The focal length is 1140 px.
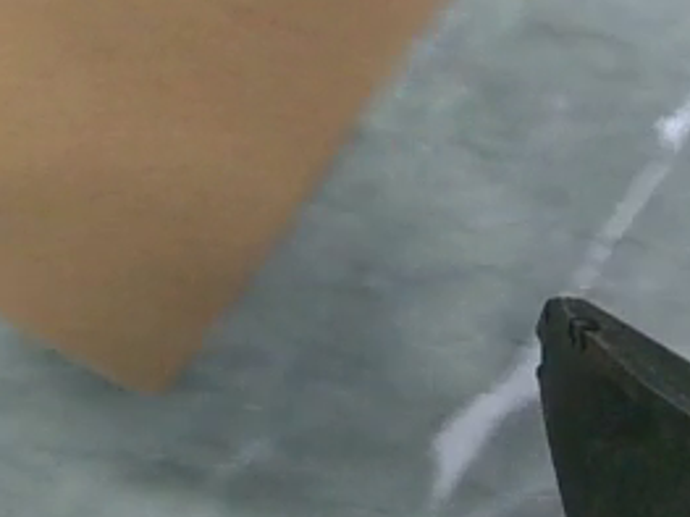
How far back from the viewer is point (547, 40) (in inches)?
6.14

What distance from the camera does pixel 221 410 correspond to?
168mm

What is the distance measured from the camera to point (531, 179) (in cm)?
16.4

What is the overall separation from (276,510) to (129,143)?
64 mm

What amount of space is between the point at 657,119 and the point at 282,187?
0.055m

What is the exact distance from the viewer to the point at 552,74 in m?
0.158

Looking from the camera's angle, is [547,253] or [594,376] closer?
[594,376]

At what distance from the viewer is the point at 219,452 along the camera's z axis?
0.171 m

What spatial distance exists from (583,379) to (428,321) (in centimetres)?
4.0

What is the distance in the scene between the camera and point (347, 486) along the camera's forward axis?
0.178 metres

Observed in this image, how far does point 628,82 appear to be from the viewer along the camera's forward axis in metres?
0.162

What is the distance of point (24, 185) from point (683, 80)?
0.092 meters

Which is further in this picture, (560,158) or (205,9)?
(560,158)

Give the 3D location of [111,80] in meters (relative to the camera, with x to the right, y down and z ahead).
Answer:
(-0.030, -0.023, 0.142)

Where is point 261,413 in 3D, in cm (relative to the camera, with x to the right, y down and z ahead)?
(-1.3, 2.3, 16.9)

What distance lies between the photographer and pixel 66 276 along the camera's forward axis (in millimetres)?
152

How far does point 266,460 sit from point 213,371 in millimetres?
18

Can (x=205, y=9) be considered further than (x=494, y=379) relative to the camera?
No

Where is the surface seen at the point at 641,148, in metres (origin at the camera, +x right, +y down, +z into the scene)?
(0.042, -0.016, 0.166)

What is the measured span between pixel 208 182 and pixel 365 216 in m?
0.023

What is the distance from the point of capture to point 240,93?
146 mm
